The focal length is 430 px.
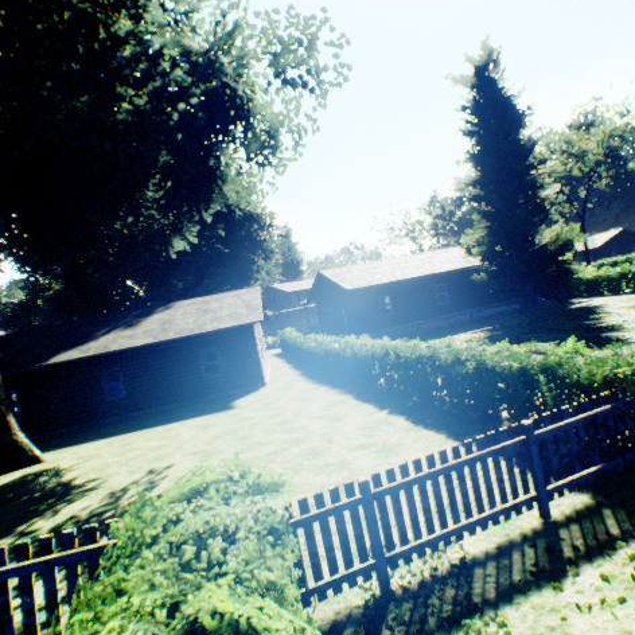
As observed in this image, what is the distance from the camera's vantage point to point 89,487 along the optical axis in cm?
1237

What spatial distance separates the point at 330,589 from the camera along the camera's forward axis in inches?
219

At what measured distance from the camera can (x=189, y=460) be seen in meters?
12.8

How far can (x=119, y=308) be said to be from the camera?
41110 mm

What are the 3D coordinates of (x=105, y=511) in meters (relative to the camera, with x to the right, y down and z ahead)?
(-4.77, 4.40, 10.21)

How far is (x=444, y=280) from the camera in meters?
34.1

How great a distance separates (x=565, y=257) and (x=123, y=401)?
32.1m

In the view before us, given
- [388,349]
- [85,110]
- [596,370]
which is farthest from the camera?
[388,349]

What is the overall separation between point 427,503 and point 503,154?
30.9 m

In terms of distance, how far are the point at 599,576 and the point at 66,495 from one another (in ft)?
40.9

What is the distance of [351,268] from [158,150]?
72.0 feet

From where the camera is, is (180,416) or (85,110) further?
(180,416)

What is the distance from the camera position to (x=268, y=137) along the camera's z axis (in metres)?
19.0

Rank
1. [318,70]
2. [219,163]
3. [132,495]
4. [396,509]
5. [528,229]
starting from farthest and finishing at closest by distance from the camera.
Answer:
[528,229], [219,163], [318,70], [132,495], [396,509]

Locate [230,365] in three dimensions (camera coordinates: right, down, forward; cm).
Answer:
(-462, 256, 2374)

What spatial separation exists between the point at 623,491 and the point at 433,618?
142 inches

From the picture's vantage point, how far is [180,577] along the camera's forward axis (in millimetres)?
2609

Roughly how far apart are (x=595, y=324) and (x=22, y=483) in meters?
24.4

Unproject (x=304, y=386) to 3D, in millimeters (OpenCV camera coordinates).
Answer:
(-557, 3342, 21065)

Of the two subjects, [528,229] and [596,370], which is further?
[528,229]

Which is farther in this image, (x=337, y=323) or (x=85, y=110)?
(x=337, y=323)

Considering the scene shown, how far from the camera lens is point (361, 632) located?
4.73 meters

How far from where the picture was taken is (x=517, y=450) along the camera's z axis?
19.4 feet
